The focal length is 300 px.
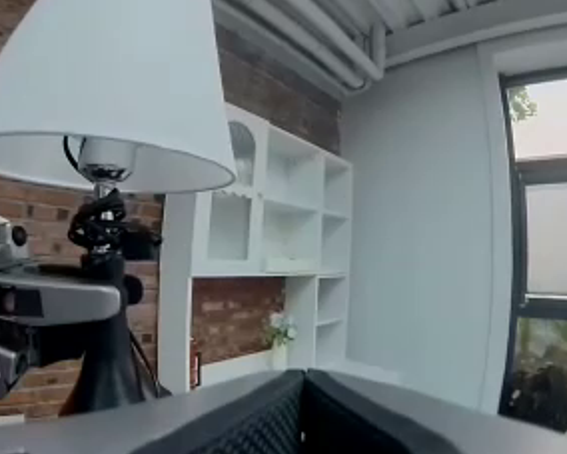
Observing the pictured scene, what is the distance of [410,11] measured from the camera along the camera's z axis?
1.646m

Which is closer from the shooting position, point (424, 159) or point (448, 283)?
point (448, 283)

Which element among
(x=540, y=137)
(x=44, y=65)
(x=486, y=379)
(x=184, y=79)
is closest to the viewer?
(x=44, y=65)

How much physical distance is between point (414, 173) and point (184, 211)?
4.680 ft

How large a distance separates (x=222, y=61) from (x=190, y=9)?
1.502m

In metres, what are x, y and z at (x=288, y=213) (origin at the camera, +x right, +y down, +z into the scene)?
(0.026, -0.074, 1.588)

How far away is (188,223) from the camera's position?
40.84 inches

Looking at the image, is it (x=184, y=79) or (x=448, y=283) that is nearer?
(x=184, y=79)

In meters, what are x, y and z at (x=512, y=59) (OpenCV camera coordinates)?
(1.448, -1.082, 1.477)

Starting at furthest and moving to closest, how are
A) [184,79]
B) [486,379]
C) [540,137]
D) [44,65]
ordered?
1. [540,137]
2. [486,379]
3. [184,79]
4. [44,65]

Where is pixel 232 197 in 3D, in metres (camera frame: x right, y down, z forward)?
(-0.197, -0.115, 1.157)

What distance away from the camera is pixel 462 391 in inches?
56.93

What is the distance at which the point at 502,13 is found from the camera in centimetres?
132.9

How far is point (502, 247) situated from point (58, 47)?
6.106ft

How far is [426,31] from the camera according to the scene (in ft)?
5.520

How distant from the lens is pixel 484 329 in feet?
4.690

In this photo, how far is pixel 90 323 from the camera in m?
0.202

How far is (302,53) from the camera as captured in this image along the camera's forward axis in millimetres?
1688

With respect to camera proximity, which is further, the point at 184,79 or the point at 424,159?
the point at 424,159

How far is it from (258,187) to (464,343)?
1419mm

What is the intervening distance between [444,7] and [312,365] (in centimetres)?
233.0

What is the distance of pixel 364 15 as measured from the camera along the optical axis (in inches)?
68.90

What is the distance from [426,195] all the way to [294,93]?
3.505 feet
